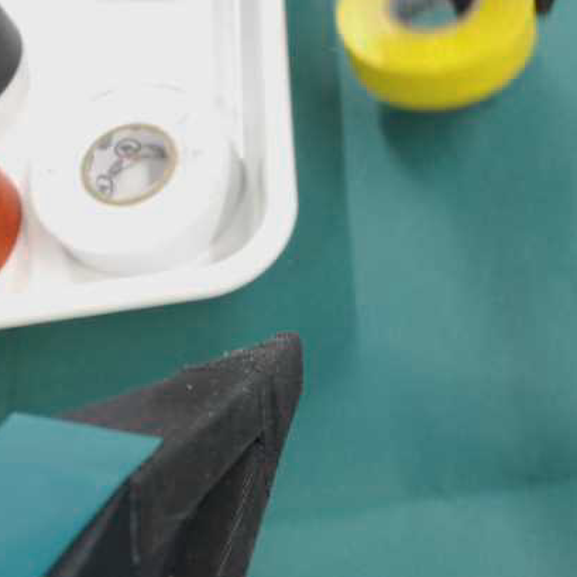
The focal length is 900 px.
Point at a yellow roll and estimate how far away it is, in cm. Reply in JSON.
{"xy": [436, 37], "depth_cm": 28.9}
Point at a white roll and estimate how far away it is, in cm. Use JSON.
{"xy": [131, 165], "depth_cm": 33.1}
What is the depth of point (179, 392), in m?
0.105
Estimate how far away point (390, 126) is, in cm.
33.5
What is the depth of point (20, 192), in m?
0.337
